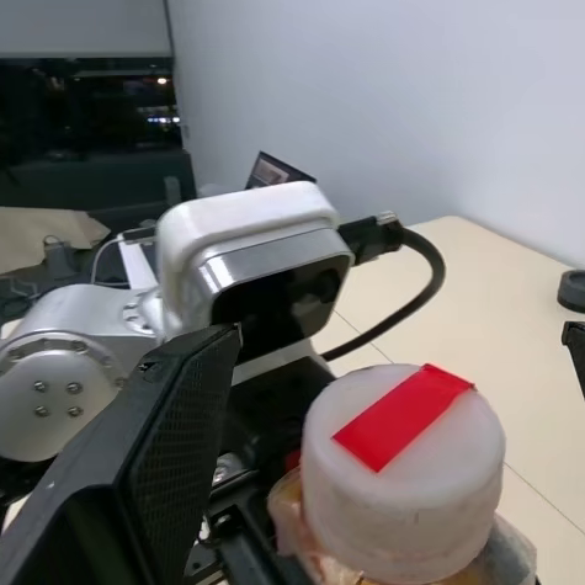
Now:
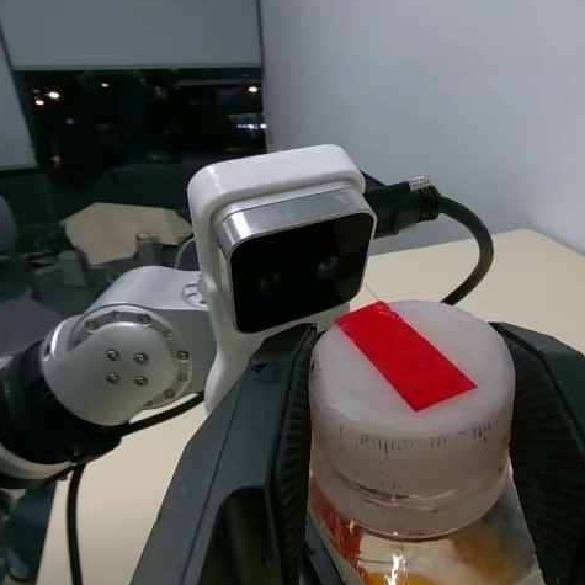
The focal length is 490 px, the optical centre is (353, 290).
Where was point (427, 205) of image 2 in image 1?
moved
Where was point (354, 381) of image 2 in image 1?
moved
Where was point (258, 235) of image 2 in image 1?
moved
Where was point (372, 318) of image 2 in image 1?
moved
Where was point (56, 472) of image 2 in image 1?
out of view
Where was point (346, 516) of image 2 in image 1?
moved
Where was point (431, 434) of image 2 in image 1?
moved
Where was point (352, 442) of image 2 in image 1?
moved
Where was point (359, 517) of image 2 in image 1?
moved
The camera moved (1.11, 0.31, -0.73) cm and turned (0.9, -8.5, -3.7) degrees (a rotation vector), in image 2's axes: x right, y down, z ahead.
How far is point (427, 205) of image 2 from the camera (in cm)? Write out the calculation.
Same point in image 1: it moved, so can't triangulate
Depth by eye ≈ 15.1 cm
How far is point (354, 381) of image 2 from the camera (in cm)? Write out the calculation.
Same point in image 1: it moved, so can't triangulate
Depth by eye ≈ 8.8 cm
